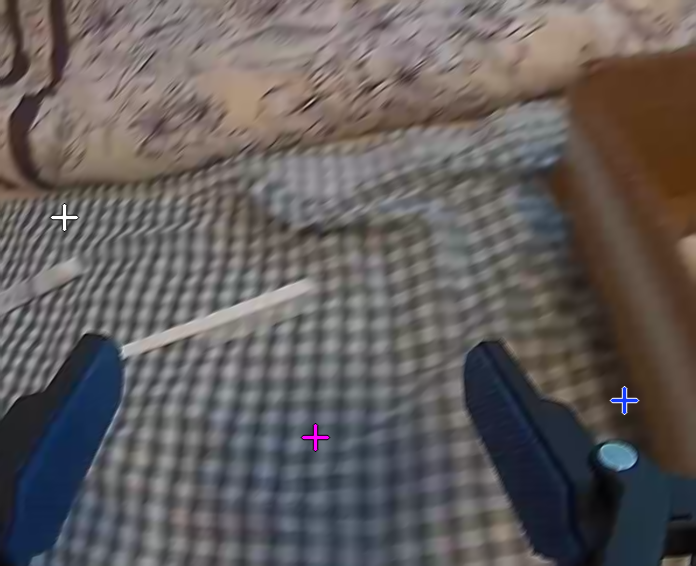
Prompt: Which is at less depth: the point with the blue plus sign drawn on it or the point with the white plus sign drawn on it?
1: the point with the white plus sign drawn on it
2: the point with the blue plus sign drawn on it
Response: 2

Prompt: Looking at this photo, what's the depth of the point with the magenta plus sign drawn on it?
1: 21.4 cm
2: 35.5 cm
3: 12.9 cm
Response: 2

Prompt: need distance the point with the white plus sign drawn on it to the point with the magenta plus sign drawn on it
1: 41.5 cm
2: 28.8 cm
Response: 1

